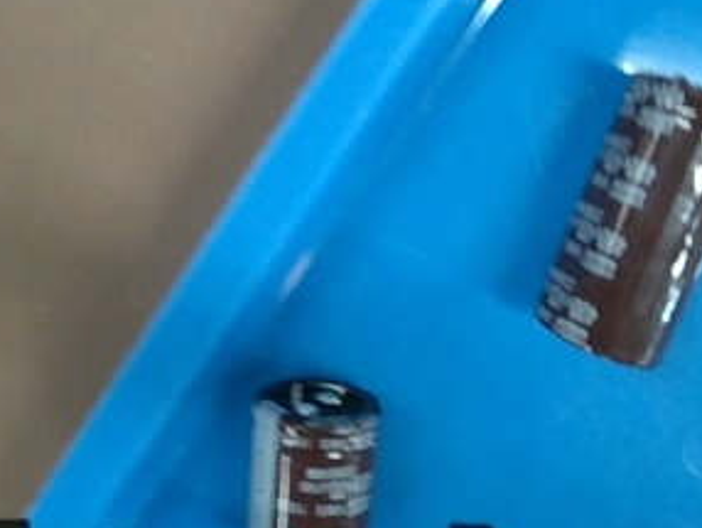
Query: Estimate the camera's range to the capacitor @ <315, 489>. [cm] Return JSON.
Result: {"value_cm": 21.7}
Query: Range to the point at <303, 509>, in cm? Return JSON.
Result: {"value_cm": 21.8}
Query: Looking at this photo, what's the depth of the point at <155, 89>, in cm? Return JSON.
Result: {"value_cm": 22.4}
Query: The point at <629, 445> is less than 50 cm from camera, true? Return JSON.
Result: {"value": true}
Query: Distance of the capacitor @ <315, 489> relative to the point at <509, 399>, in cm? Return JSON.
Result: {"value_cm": 5.7}
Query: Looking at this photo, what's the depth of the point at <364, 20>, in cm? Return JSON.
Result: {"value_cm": 19.0}
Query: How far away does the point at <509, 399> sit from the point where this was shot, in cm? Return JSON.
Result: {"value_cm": 24.3}
